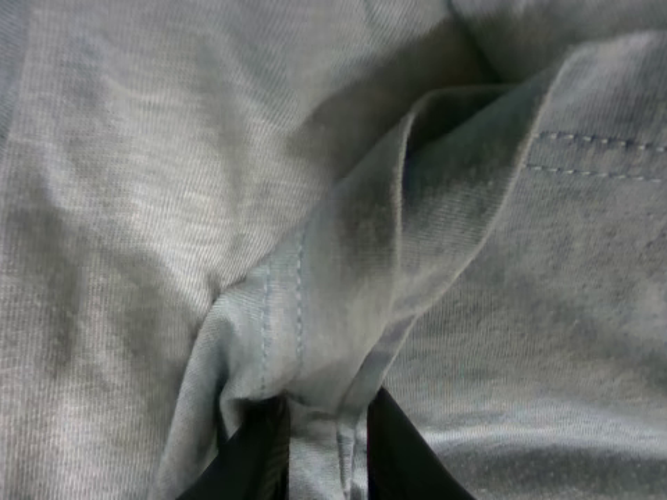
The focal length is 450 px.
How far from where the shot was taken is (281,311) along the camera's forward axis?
8.4 cm

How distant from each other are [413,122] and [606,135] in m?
0.036

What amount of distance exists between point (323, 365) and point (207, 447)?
31 mm

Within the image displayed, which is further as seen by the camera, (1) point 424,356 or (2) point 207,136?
(1) point 424,356

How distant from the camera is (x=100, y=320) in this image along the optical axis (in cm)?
7.9

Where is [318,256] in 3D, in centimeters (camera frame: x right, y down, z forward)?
(-0.3, 0.1, 8.0)

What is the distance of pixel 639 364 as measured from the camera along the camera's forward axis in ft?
0.323

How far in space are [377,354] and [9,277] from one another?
66mm

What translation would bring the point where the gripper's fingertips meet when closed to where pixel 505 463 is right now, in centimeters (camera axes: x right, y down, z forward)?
(4.4, 2.0, 1.8)

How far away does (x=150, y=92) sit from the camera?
68 millimetres

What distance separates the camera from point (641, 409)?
103mm

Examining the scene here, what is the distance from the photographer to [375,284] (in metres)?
0.079

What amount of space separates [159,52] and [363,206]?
3.9 centimetres

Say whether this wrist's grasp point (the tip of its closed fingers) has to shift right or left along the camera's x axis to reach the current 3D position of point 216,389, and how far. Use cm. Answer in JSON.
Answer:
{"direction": "left", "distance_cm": 2.2}

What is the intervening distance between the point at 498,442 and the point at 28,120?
4.57 inches

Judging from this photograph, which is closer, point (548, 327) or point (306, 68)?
point (306, 68)

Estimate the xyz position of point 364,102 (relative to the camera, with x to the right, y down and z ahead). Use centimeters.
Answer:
(0.5, -2.4, 7.4)

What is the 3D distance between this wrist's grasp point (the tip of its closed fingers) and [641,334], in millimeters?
69

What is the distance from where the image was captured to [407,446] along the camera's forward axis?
6.8 centimetres

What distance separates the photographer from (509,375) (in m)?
0.094

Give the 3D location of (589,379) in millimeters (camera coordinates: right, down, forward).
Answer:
(56, 28, 97)

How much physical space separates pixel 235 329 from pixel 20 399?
0.039 metres

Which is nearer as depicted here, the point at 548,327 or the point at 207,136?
the point at 207,136

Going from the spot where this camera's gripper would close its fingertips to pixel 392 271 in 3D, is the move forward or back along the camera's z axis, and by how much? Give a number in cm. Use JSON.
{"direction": "back", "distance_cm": 1.8}

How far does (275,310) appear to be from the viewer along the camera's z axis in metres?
0.084
